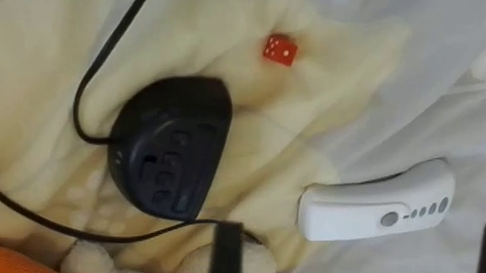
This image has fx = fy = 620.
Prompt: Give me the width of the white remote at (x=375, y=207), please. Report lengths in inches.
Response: 1.8 inches

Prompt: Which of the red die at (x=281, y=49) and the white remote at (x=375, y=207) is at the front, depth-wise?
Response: the red die

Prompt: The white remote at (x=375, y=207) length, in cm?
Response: 13.2 centimetres

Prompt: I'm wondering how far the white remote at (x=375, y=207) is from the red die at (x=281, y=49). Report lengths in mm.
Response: 157 millimetres

